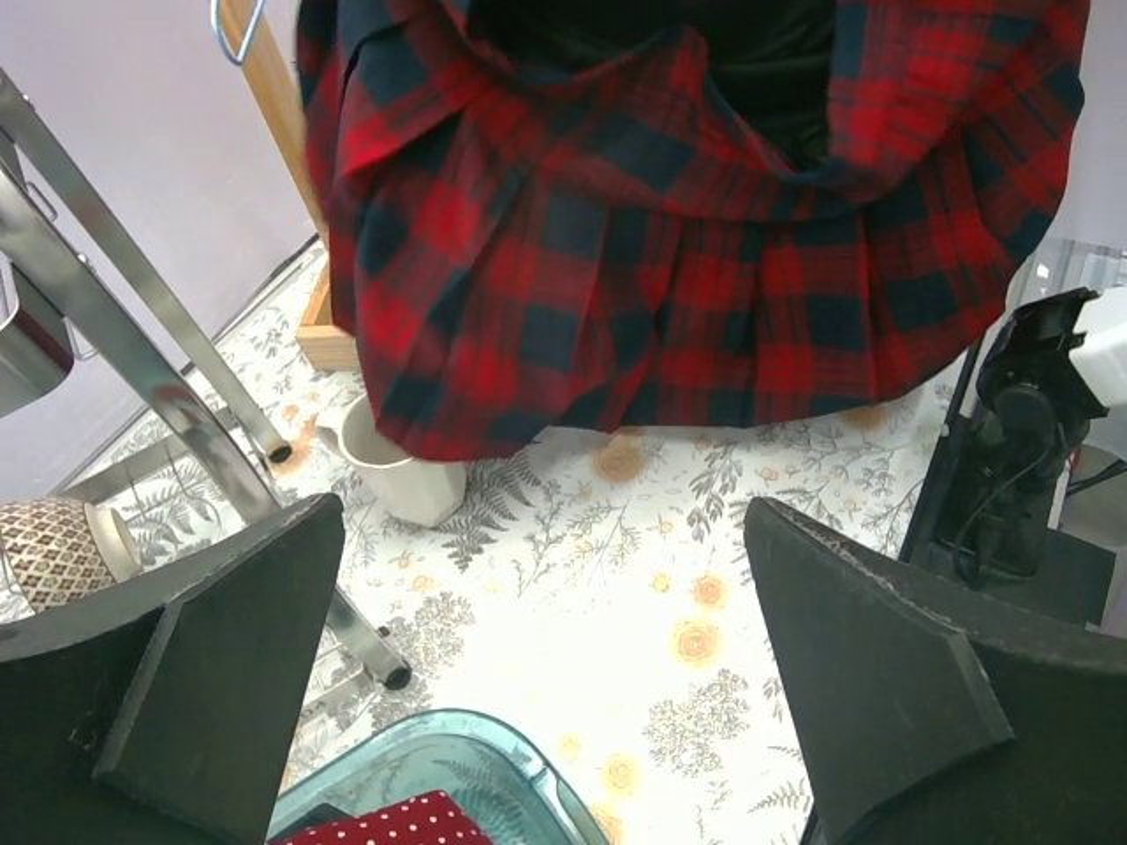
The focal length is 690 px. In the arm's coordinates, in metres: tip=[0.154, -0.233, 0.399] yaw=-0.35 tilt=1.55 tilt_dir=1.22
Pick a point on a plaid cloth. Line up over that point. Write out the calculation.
Plaid cloth: pixel (581, 250)
Where the gripper would land: (612, 821)
Gap right in the picture ≈ 0.003 m
Gap up in the picture ≈ 0.313 m
Picture right, in the arm's axes = (cos(yaw), sin(yaw)) = (cos(-0.35), sin(-0.35)) = (0.939, -0.343)
Picture up, in the arm's axes = (-sin(yaw), cos(yaw)) = (0.343, 0.939)
Move = gap right · picture right + gap up · picture up = 0.003 · (0.939, -0.343) + 0.313 · (0.343, 0.939) = (0.110, 0.293) m
Target = tip + move = (0.154, -0.233) + (0.110, 0.293) = (0.264, 0.060) m
Length of the move = √(0.110² + 0.293²) = 0.313 m
Lined up before the move (within 0.02 m)? 0.313 ≥ 0.02, so no
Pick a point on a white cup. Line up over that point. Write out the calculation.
White cup: pixel (419, 492)
Where the gripper would land: (612, 821)
Gap right in the picture ≈ -0.136 m
Gap up in the picture ≈ 0.217 m
Picture right, in the arm's axes = (cos(yaw), sin(yaw)) = (cos(-0.35), sin(-0.35)) = (0.939, -0.343)
Picture up, in the arm's axes = (-sin(yaw), cos(yaw)) = (0.343, 0.939)
Move = gap right · picture right + gap up · picture up = -0.136 · (0.939, -0.343) + 0.217 · (0.343, 0.939) = (-0.053, 0.250) m
Target = tip + move = (0.154, -0.233) + (-0.053, 0.250) = (0.101, 0.017) m
Length of the move = √((-0.053)² + 0.250²) = 0.256 m
Lined up before the move (within 0.02 m)? 0.256 ≥ 0.02, so no
